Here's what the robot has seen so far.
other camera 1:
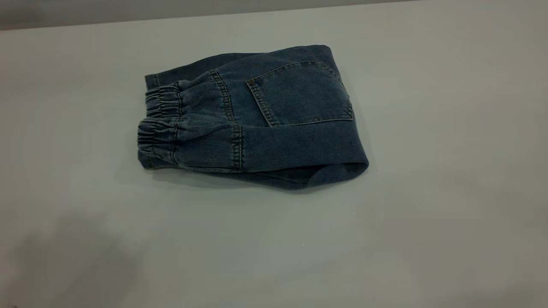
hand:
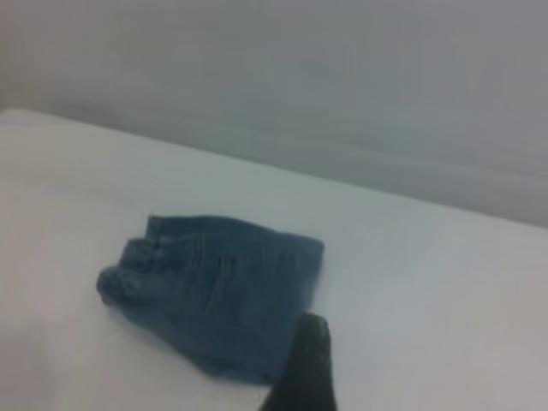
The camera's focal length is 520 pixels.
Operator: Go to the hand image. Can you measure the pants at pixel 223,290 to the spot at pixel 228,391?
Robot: 4.7 in
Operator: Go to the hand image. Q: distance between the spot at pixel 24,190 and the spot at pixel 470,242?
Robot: 28.4 in
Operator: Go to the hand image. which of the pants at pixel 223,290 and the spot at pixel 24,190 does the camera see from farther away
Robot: the spot at pixel 24,190
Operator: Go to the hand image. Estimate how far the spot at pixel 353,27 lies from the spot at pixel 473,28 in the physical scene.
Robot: 6.8 in
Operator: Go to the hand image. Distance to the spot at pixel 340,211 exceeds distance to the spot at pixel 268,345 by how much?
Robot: 9.1 in
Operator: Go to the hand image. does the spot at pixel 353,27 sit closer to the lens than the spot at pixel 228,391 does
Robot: no
